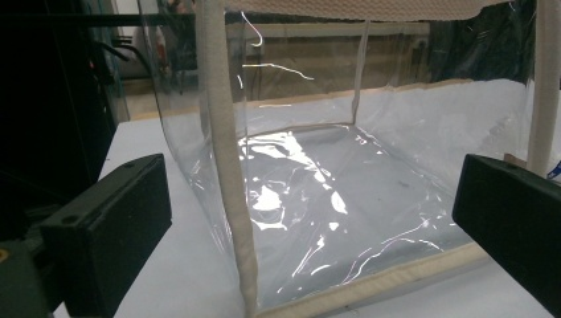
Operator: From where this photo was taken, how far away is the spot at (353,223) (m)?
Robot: 0.217 metres
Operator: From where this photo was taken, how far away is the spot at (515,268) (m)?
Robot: 0.074 metres
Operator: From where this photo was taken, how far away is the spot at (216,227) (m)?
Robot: 0.209 metres
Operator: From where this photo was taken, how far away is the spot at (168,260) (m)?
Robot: 0.190 metres
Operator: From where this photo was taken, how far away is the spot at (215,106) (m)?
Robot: 0.118 metres
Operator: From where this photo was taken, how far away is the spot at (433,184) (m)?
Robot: 0.265 metres
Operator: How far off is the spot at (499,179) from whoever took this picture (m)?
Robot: 0.078 metres
